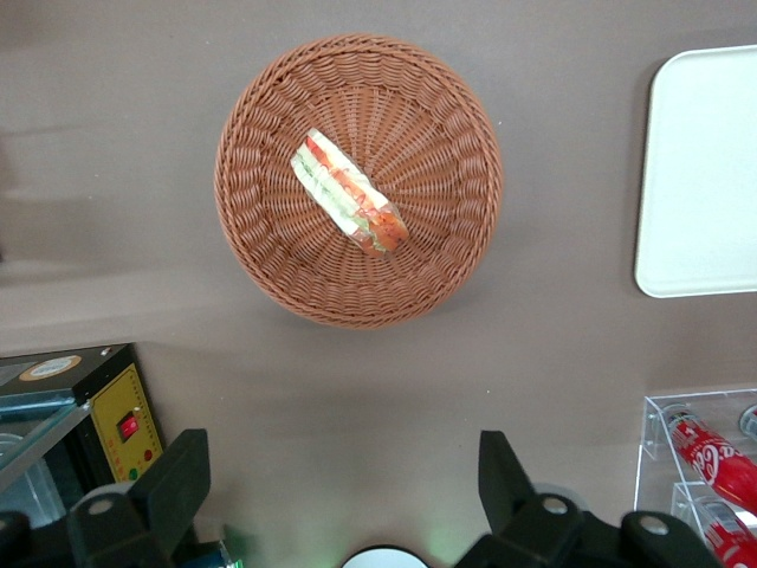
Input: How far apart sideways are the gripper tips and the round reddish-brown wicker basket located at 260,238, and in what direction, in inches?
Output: That's 4.7 in to the left.
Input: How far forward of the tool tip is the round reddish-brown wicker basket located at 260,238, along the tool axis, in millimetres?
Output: 360 mm.
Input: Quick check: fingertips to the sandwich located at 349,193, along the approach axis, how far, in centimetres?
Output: I'd say 26.9 cm.
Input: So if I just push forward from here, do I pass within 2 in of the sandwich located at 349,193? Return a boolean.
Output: false
